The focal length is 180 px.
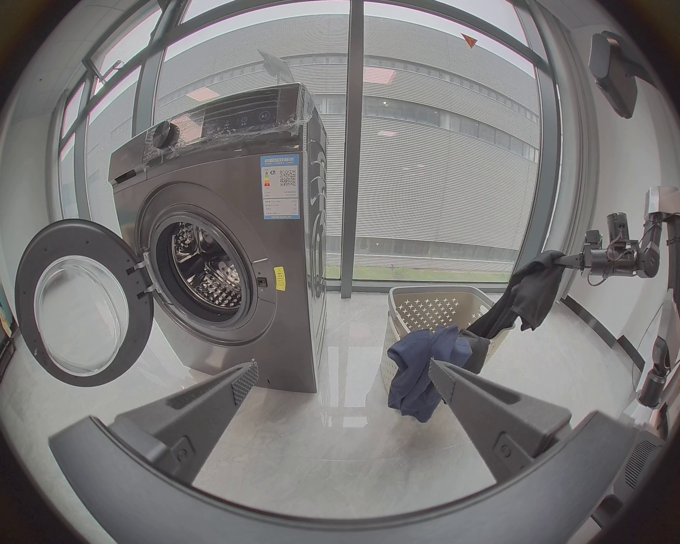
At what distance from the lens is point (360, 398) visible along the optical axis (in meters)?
0.580

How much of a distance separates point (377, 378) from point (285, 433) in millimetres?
393

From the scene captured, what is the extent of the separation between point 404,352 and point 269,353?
0.365 metres

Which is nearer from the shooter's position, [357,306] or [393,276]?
[357,306]

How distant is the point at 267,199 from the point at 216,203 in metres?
0.118

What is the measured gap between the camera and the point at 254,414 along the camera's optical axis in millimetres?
496

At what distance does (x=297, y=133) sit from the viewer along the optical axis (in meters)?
0.246

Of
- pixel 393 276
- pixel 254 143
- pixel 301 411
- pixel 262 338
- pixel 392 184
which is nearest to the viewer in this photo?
pixel 254 143

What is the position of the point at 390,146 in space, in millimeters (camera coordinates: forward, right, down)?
(904, 291, -717)

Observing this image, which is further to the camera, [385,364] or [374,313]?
[374,313]

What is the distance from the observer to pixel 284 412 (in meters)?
0.519

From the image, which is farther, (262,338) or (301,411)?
(301,411)

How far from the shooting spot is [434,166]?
94.1 centimetres

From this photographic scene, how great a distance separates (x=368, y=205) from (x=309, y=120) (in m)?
0.846

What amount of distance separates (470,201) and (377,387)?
4.068 feet

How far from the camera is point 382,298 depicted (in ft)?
3.852

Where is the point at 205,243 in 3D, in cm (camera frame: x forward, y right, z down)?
(66.8, -56.7, -12.1)

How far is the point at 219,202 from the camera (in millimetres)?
306

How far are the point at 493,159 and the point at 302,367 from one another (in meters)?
1.588

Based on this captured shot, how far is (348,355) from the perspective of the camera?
0.764 m

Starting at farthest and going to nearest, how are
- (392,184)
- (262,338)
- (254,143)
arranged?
1. (392,184)
2. (262,338)
3. (254,143)

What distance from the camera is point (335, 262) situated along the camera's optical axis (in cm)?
121.6

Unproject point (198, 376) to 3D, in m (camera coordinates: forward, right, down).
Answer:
(0.577, -0.583, 0.435)
